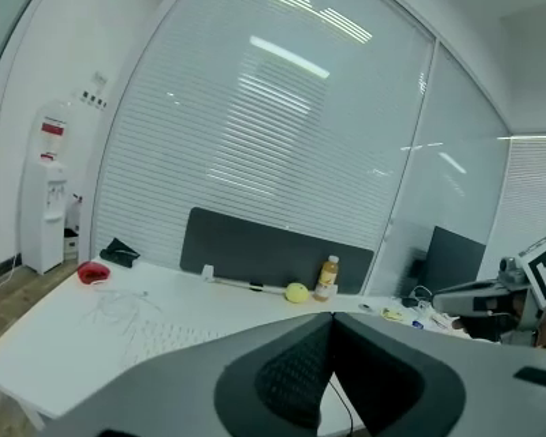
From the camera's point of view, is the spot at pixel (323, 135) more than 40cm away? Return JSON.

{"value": true}

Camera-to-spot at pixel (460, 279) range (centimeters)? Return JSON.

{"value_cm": 80.9}

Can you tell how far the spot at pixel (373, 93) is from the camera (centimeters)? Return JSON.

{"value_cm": 72.4}

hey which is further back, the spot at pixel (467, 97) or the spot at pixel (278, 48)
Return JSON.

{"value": "spot at pixel (467, 97)"}

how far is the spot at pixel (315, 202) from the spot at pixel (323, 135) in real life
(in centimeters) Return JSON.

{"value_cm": 26.1}

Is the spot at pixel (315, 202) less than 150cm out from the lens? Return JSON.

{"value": true}

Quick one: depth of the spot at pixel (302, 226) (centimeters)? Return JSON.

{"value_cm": 78.5}

